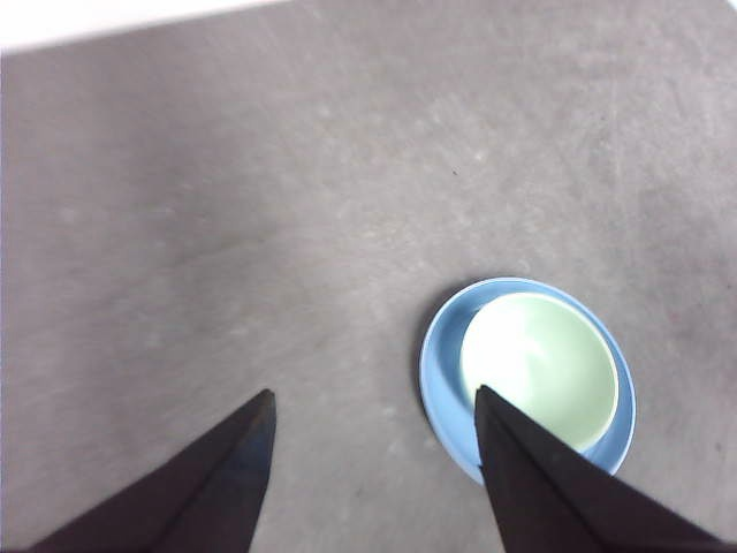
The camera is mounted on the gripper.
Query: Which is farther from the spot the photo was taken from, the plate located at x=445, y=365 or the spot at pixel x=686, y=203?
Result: The spot at pixel x=686, y=203
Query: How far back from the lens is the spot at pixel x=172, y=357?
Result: About 43.7cm
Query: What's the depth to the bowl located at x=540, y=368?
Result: About 49.1cm
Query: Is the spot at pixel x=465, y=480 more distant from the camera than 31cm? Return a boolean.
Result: True
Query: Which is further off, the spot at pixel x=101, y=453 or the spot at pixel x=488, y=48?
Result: The spot at pixel x=488, y=48
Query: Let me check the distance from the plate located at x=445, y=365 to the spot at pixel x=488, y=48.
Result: About 42.3cm
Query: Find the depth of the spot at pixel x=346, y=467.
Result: About 42.7cm
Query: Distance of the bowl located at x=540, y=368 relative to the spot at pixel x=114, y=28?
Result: About 56.4cm
